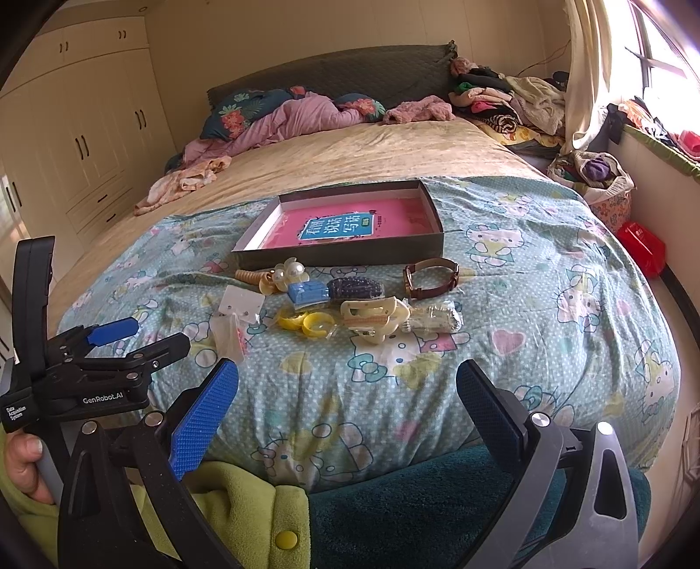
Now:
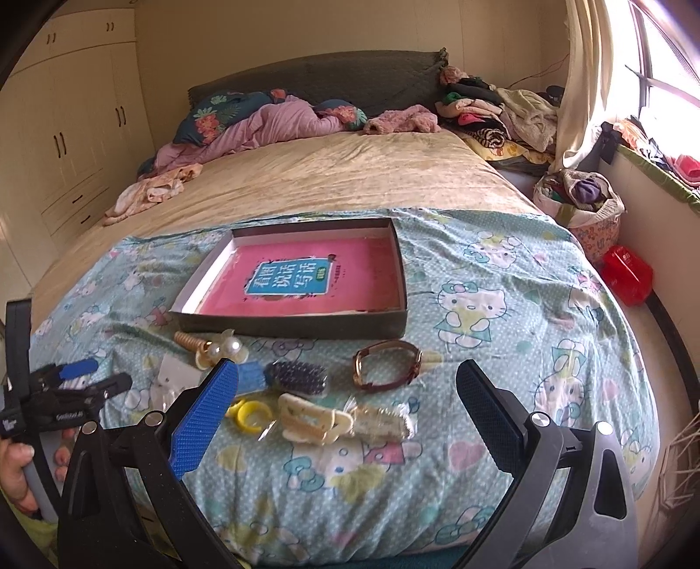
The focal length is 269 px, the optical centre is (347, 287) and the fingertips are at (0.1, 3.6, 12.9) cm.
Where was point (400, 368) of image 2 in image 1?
[441, 280]
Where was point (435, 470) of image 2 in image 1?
[484, 353]
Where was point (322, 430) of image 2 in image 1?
[385, 316]
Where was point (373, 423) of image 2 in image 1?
[425, 317]
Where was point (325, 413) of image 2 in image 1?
[387, 300]
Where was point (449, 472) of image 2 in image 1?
[496, 354]
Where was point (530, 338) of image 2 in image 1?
[546, 262]
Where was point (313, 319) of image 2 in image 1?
[367, 242]
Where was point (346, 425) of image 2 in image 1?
[404, 315]
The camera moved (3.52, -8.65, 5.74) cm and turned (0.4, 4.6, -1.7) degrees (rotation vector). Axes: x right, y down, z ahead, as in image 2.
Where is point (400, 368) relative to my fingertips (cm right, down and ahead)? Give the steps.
Same point in image 1: (441, 280)
Lens distortion: small
Corrected for the turn = (441, 280) rotated by (-0.4, -4.6, 1.7) degrees = (418, 284)
Parallax in y = 284 - 368 = -84 px
Pixels from centre = 284 - 287 = -3 px
Depth = (focal length * move down - pixels from centre * move ahead) / parallax = (269 * (-8.65) - (-3) * 5.74) / (-84) = (-2326.85 - (-17.22)) / (-84) = -2309.63 / (-84) = 27.5 cm
Right of the camera ~ 5.6 cm
Down from the camera ~ 8.6 cm
From the fingertips = (right, down, depth) - fingertips = (5.6, 8.6, 27.5) - (0.1, 3.6, 12.9) = (5.5, 5.0, 14.6) cm
Between the fingers? no
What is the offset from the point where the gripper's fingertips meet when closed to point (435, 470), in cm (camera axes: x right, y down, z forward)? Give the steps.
Same point in image 1: (484, 353)
Lens distortion: too large to triangulate
Depth ~ 18.1 cm
Right of the camera ~ 7.5 cm
Down from the camera ~ 15.5 cm
From the fingertips = (right, down, depth) - fingertips = (7.5, 15.5, 18.1) - (0.1, 3.6, 12.9) = (7.4, 11.9, 5.2) cm
Between the fingers? no
